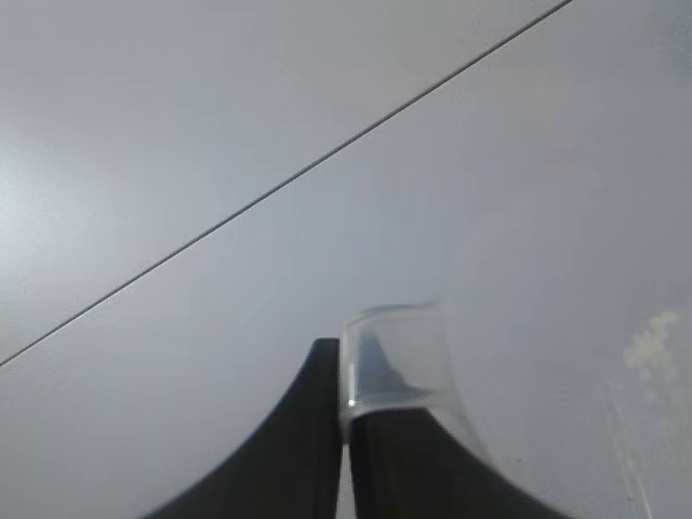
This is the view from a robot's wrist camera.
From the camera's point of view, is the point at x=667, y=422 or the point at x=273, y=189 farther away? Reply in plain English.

Checking the point at x=273, y=189 against the point at x=667, y=422, the farther from the camera turns out to be the point at x=273, y=189.

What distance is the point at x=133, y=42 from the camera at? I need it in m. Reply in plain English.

Looking through the camera, the point at x=133, y=42 is about 0.419 m away.

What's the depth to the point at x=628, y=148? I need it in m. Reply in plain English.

The image puts the point at x=628, y=148 at a depth of 0.338 m.

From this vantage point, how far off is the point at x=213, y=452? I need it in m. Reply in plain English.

The point at x=213, y=452 has a depth from the camera of 0.380 m.

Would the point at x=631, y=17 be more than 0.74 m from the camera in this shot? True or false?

False.

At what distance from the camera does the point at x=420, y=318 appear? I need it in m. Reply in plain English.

Seen from the camera, the point at x=420, y=318 lies at a depth of 0.347 m.

